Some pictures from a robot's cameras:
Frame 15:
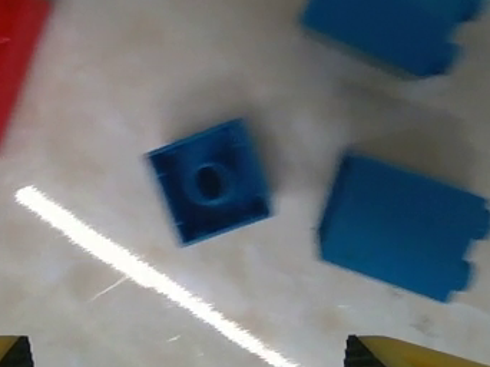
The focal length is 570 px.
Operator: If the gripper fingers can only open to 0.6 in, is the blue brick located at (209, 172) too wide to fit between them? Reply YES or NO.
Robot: YES
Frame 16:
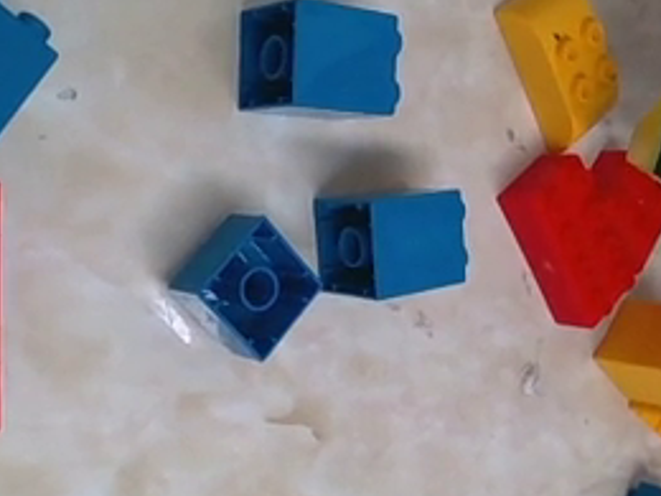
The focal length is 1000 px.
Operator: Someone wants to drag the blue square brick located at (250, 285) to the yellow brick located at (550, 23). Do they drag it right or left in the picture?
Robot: right
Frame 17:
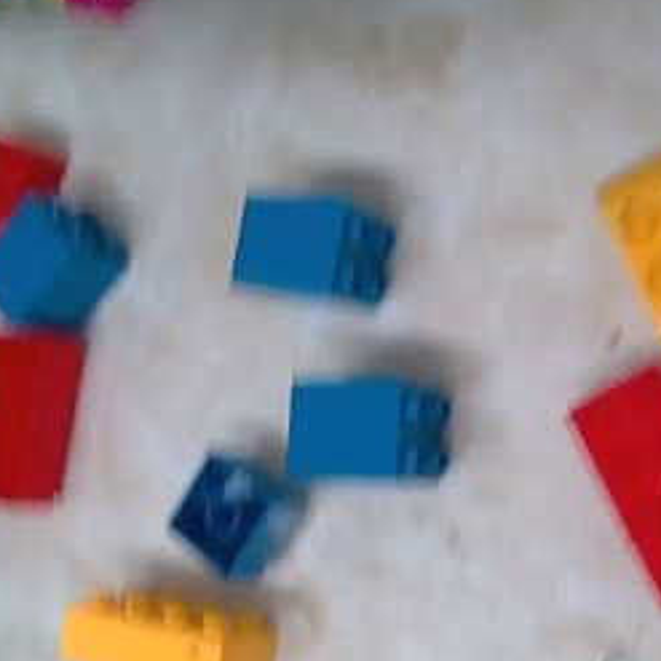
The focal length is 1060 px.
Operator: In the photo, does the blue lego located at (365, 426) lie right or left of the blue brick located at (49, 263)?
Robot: right
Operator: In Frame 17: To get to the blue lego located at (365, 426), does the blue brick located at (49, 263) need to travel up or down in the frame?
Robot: down
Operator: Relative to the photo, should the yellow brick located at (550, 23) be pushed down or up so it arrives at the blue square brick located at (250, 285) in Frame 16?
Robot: down
